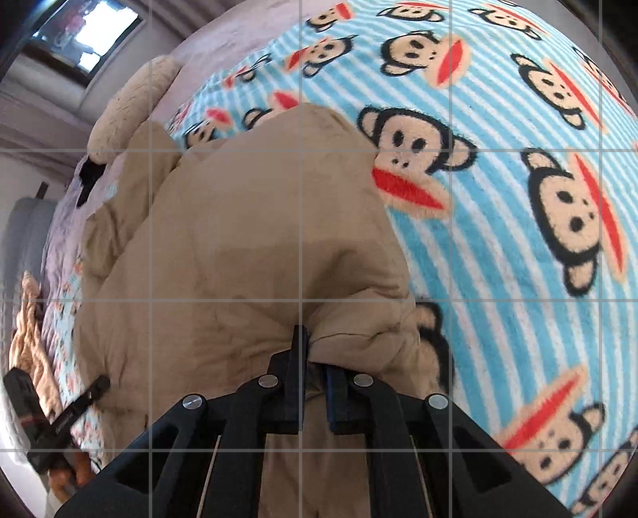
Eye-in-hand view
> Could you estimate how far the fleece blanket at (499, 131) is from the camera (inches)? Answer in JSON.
{"value_in": 3.6}
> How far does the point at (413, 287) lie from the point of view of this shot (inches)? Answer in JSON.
{"value_in": 4.6}
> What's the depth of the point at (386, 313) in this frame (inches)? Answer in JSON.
{"value_in": 3.5}
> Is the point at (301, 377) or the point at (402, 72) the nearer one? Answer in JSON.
{"value": "point at (301, 377)"}
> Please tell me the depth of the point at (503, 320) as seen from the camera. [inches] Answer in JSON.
{"value_in": 3.5}
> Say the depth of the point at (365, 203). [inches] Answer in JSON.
{"value_in": 4.0}
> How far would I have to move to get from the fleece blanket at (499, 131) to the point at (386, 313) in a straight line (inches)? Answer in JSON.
{"value_in": 4.8}
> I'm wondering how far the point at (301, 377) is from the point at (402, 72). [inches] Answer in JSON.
{"value_in": 7.7}
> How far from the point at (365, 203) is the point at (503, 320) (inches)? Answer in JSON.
{"value_in": 3.4}
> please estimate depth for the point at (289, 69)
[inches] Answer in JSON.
{"value_in": 7.2}
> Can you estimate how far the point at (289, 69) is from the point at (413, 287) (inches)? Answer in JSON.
{"value_in": 9.1}
